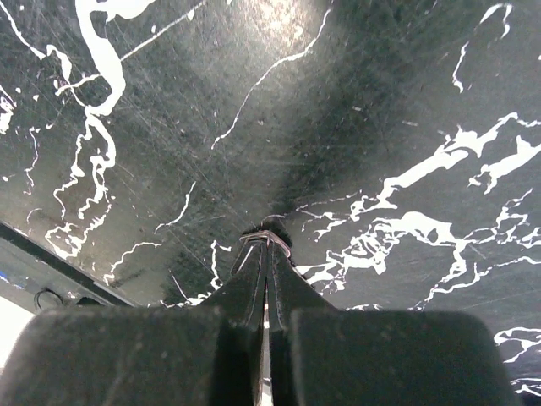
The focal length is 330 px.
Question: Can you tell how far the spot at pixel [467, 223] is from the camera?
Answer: 5.0 in

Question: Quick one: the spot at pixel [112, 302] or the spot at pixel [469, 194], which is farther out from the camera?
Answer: the spot at pixel [112, 302]

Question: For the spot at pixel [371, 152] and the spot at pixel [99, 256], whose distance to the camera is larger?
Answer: the spot at pixel [99, 256]

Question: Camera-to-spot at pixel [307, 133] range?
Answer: 4.8 in

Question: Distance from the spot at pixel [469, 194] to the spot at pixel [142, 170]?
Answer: 5.5 in

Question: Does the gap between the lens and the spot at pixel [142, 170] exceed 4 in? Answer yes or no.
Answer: yes

